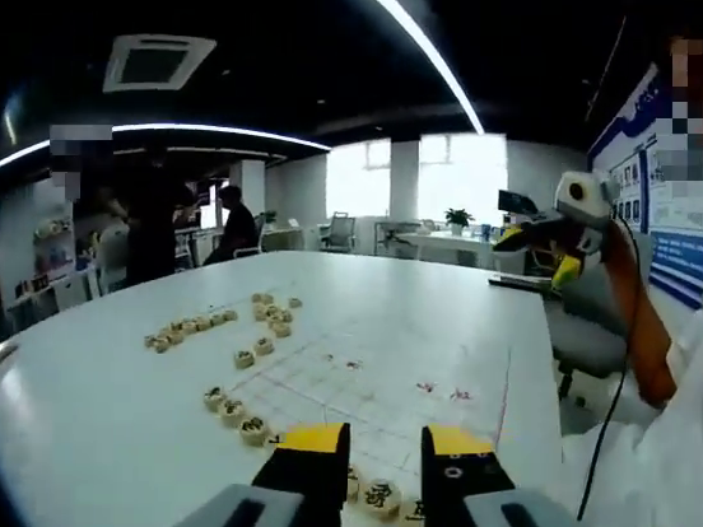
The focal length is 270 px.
<question>What's the length of the vector from the chessboard at pixel (390, 388) to the point at (583, 279)?
(A) 0.23 meters
(B) 1.25 meters
(C) 0.40 meters
(D) 0.71 meters</question>
<answer>B</answer>
<question>Quick one: the point at (426, 158) or the chessboard at pixel (390, 388), which is farther out from the camera?
(A) the chessboard at pixel (390, 388)
(B) the point at (426, 158)</question>
<answer>B</answer>
<question>Can you tell how far the point at (368, 234) is from the camera?
(A) 8.52 meters
(B) 13.54 meters
(C) 5.37 meters</question>
<answer>C</answer>
<question>Next, the distance between the point at (297, 490) and the point at (389, 298).
(A) 0.95 meters
(B) 0.49 meters
(C) 1.84 meters
(D) 3.58 meters</question>
<answer>B</answer>
<question>What's the range from the camera to the point at (297, 490)?
(A) 0.08 meters
(B) 0.06 meters</question>
<answer>B</answer>
